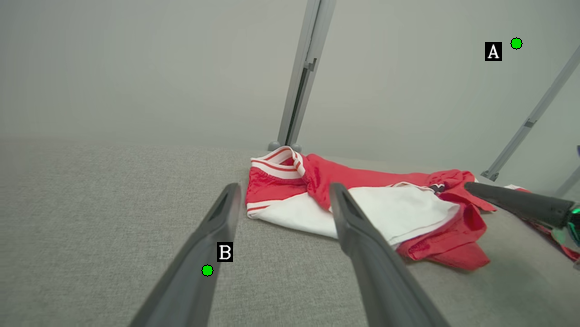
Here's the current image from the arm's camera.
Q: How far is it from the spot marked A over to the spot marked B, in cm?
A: 109.8 cm
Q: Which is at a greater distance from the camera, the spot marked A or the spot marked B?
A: the spot marked A
